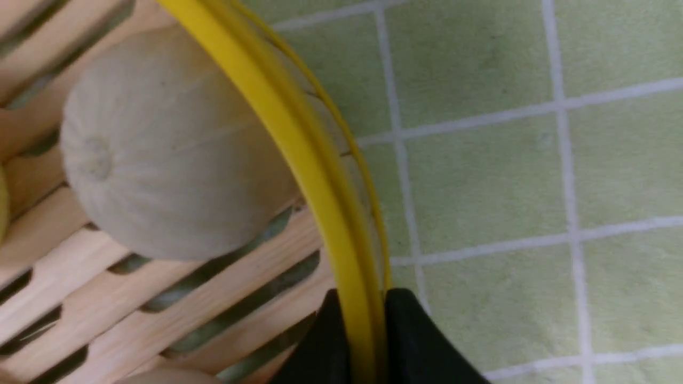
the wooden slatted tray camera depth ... 14.2 cm
